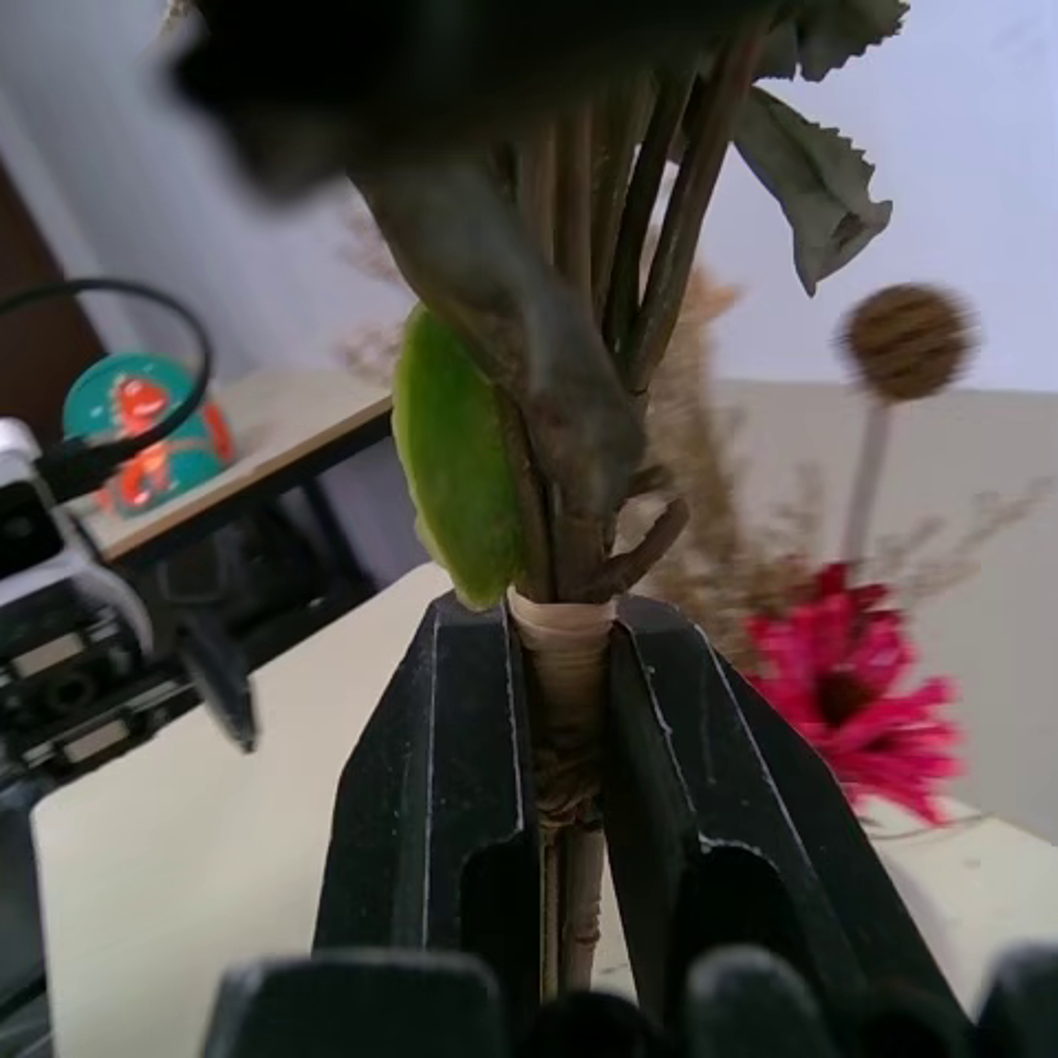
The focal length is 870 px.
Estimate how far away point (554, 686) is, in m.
0.082
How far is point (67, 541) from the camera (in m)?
0.290
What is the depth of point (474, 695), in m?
0.073
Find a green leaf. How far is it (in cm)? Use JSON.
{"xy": [450, 441], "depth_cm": 7.4}
